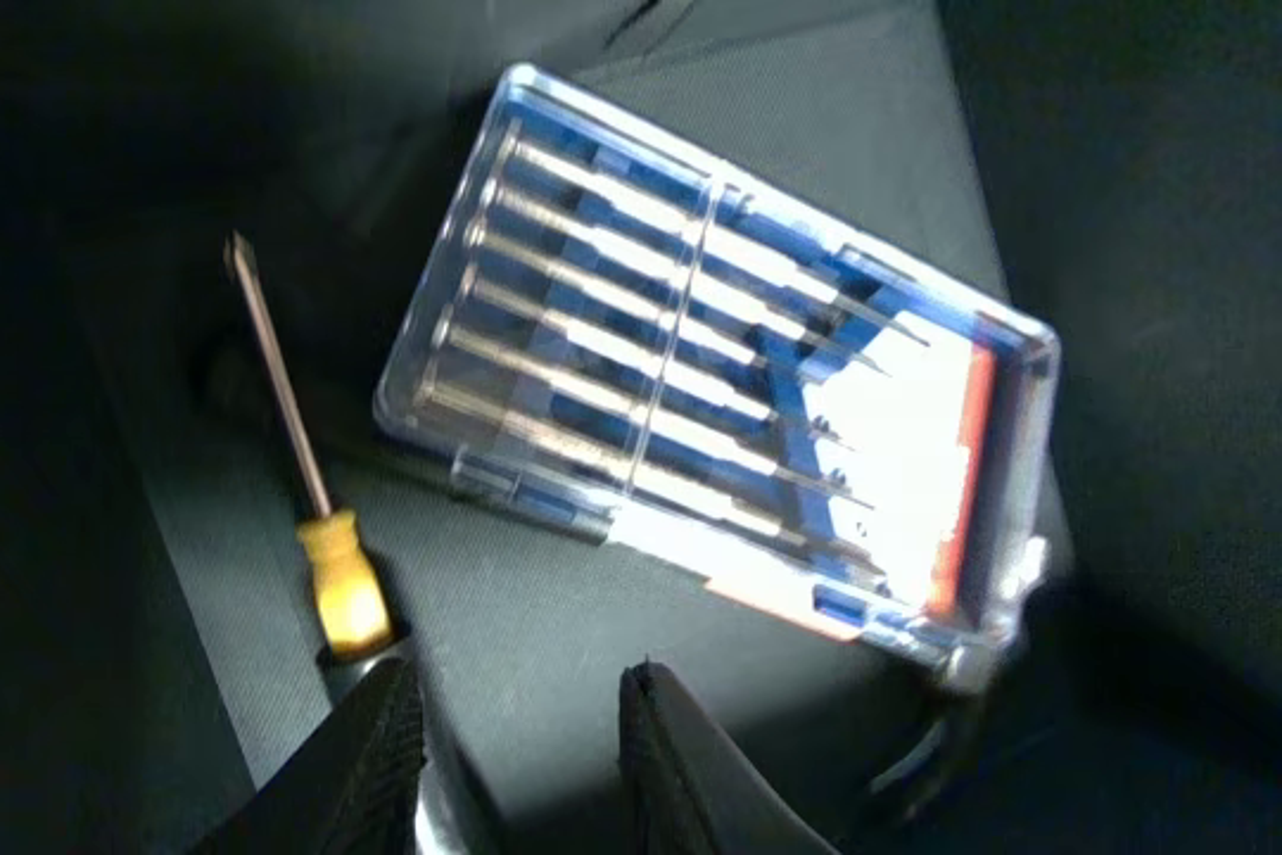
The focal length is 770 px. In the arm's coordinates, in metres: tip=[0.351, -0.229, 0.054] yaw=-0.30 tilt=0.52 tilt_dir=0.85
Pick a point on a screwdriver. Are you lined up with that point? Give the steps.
Screwdriver: pixel (350, 602)
Going straight down, the gripper lands at: (453, 600)
Offset right in the picture ≈ -0.020 m
Offset up in the picture ≈ 0.004 m
Picture right, in the arm's axes = (cos(yaw), sin(yaw)) = (cos(-0.30), sin(-0.30)) = (0.955, -0.296)
Picture up, in the arm's axes = (-sin(yaw), cos(yaw)) = (0.296, 0.955)
Move = offset right * picture right + offset up * picture up = -0.020 * (0.955, -0.296) + 0.004 * (0.296, 0.955) = (-0.018, 0.010) m
Target = tip + move = (0.351, -0.229) + (-0.018, 0.010) = (0.333, -0.219) m
Length of the move = sqrt((-0.018)^2 + 0.010^2) = 0.021 m
Lined up (within 0.02 m)? 0.021 >= 0.02, so no
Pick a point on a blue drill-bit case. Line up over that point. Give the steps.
Blue drill-bit case: pixel (694, 376)
Going straight down, the gripper lands at: (453, 600)
Offset right in the picture ≈ 0.043 m
Offset up in the picture ≈ 0.045 m
Picture right, in the arm's axes = (cos(yaw), sin(yaw)) = (cos(-0.30), sin(-0.30)) = (0.955, -0.296)
Picture up, in the arm's axes = (-sin(yaw), cos(yaw)) = (0.296, 0.955)
Move = offset right * picture right + offset up * picture up = 0.043 * (0.955, -0.296) + 0.045 * (0.296, 0.955) = (0.054, 0.030) m
Target = tip + move = (0.351, -0.229) + (0.054, 0.030) = (0.405, -0.199) m
Length of the move = sqrt(0.054^2 + 0.030^2) = 0.062 m
Lined up to begin with (within 0.02 m)? 0.062 >= 0.02, so no
